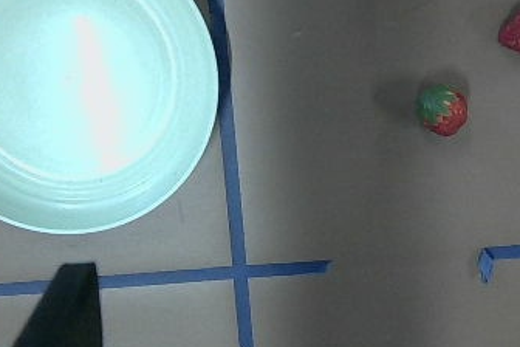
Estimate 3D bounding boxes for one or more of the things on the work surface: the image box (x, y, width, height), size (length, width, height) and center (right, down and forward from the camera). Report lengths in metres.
1. red strawberry: [418, 85, 49, 51], [0.028, 0.027, 0.032], [0.114, -0.042, 0.457] m

